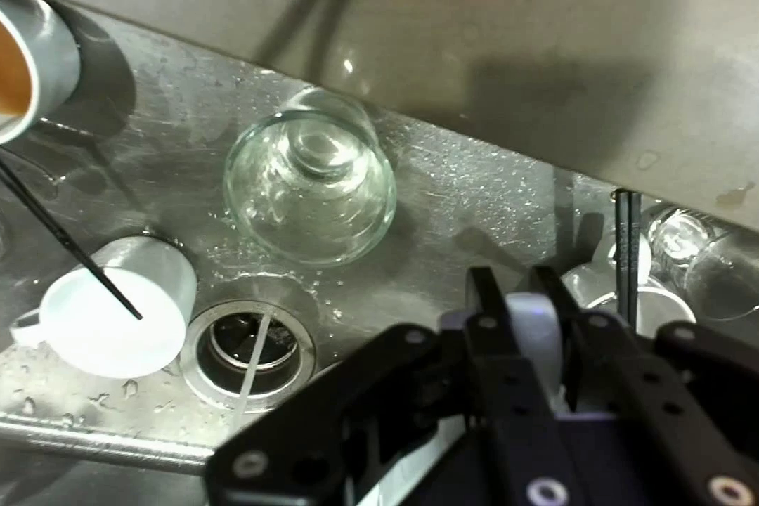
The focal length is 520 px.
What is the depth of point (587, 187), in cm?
40.8
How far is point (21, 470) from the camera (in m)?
0.430
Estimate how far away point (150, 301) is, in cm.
34.2
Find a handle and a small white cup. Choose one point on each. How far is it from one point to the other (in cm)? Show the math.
Handle: at (27, 332), depth: about 34.4 cm
Small white cup: at (112, 345), depth: about 35.4 cm
Difference across the image: about 5.1 cm
Depth difference = 35.4 - 34.4 = 1.0 cm
Total distance = sqrt(difference across the image^2 + depth difference^2) = sqrt(5.1^2 + 1.0^2) = 5.2 cm
